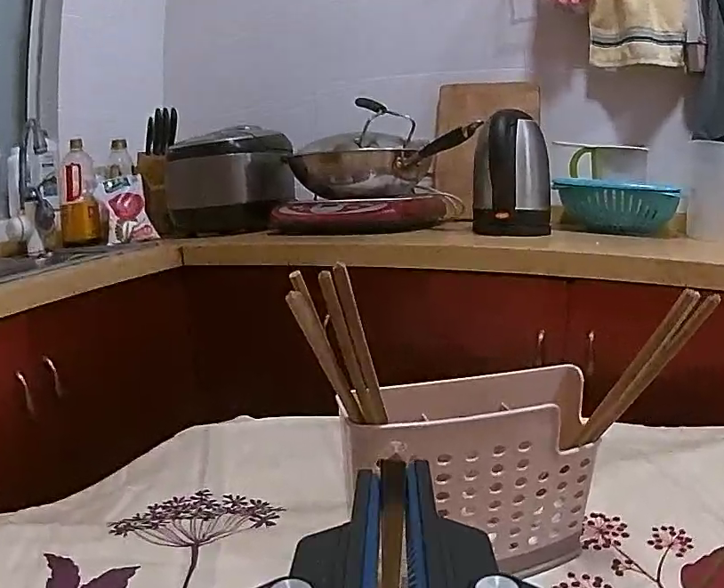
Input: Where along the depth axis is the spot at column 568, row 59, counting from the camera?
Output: Close to 120.2cm.
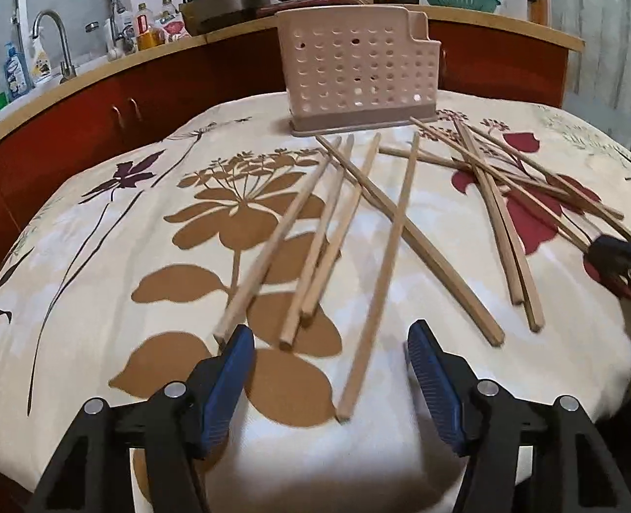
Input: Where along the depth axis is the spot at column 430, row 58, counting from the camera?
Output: Close to 27.6cm.
